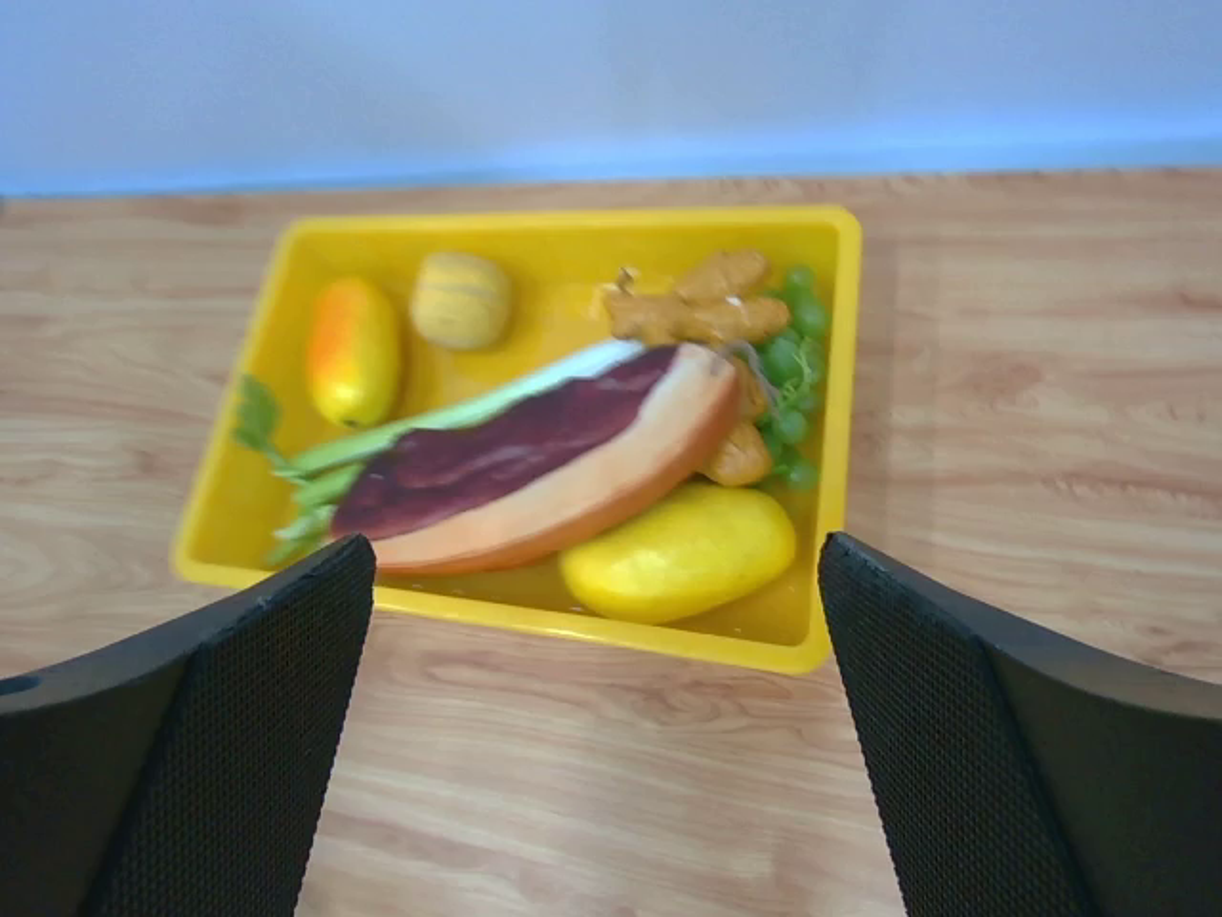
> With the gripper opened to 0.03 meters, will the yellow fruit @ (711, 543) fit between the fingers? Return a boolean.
false
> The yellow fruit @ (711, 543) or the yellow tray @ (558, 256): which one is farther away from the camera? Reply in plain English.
Of the two, the yellow fruit @ (711, 543) and the yellow tray @ (558, 256), the farther is the yellow tray.
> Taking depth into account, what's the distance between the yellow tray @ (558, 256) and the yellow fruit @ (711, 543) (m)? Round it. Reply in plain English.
The distance of the yellow tray @ (558, 256) from the yellow fruit @ (711, 543) is about 0.21 meters.
